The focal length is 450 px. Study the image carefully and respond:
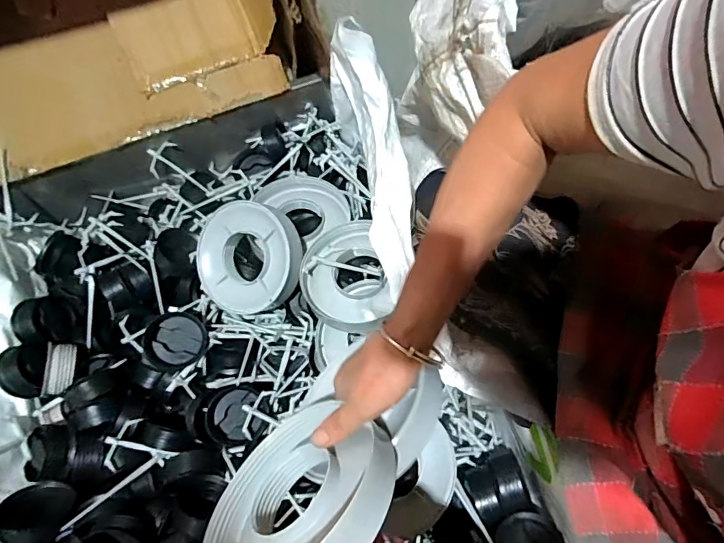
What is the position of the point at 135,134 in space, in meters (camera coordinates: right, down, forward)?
(-0.355, -0.218, 0.758)

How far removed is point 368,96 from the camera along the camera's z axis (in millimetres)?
702

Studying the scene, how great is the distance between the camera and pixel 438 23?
1.707ft

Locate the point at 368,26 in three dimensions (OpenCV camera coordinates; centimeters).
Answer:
(1.4, -41.5, 76.7)

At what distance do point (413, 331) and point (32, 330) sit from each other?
1.989ft

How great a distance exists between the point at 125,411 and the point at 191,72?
20.96 inches

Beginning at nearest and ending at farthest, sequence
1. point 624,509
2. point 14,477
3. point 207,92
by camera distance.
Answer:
point 624,509, point 14,477, point 207,92

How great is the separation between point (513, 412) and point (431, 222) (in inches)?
10.25

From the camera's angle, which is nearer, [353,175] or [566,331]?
[566,331]

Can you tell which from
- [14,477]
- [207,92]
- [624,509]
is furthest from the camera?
[207,92]

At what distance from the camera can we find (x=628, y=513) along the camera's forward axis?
1.097ft

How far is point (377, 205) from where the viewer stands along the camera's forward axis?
59.6 centimetres

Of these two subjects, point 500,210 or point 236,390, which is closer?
point 500,210

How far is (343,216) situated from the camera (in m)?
0.751

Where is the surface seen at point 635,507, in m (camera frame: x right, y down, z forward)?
(0.215, 0.186, 0.334)

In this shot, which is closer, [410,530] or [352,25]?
[410,530]

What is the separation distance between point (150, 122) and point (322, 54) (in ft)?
0.969

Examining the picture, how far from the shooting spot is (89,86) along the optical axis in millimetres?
774

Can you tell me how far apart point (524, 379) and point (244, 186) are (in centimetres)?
54.7

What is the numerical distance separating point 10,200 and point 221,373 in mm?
432

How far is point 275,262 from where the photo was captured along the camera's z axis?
638 mm

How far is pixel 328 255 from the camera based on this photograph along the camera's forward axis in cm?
63.4

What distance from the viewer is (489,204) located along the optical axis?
0.336m
